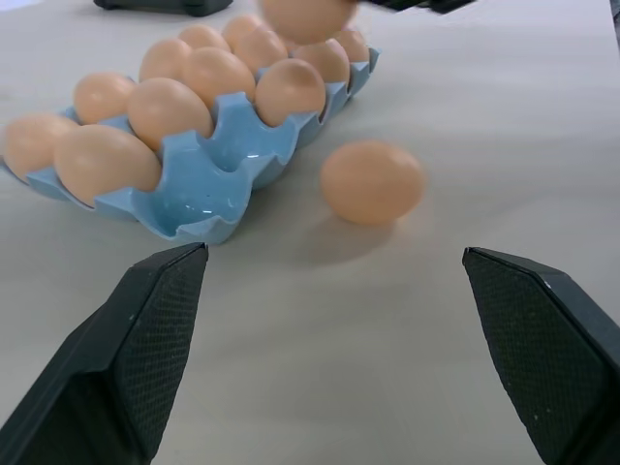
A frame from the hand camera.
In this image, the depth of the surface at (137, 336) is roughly 6.2 centimeters.
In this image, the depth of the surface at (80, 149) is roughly 16.3 centimeters.
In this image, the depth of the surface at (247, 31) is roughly 25.8 centimeters.
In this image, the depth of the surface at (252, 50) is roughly 24.1 centimeters.
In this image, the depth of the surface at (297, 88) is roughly 20.8 centimeters.
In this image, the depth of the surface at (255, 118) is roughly 20.4 centimeters.
